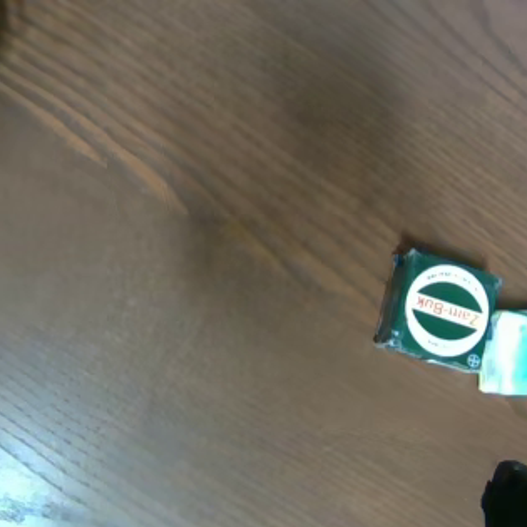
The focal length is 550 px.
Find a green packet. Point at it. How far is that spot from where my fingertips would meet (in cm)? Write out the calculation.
Where the fingertips would meet: pixel (213, 494), depth ≈ 9.5 cm
Green packet: pixel (439, 303), depth ≈ 33.0 cm
Forward = object depth - fingertip depth = 33.0 - 9.5 = 23.5 cm
Right of the fingertips ≈ 13.5 cm
Down from the fingertips ≈ -3.3 cm
Distance = sqrt(forward^2 + right^2 + down^2) = sqrt(23.5^2 + 13.5^2 + (-3.3)^2) = 27.3 cm
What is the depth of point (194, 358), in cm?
33.2
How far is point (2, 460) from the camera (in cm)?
31.0
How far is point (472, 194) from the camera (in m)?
0.37
